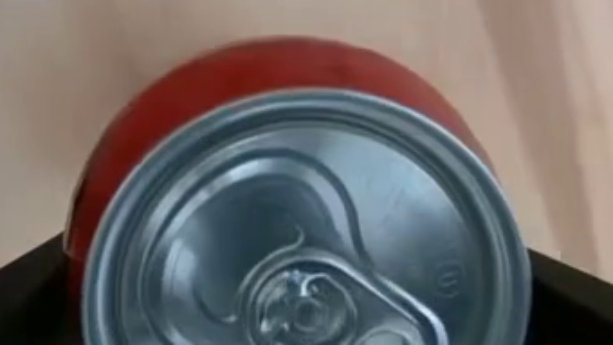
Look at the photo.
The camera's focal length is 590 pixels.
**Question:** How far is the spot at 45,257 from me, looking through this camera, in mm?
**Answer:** 85mm

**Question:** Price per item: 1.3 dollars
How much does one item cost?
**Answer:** One item costs 1.3 dollars.

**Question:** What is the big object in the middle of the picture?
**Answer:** A red drink can

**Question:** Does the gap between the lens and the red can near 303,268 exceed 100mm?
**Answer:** no

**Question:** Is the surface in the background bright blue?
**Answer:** No, the background surface is a pale beige color.

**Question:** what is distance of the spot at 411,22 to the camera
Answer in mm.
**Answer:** 193mm

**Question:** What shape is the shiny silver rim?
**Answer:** The silver rim is round.

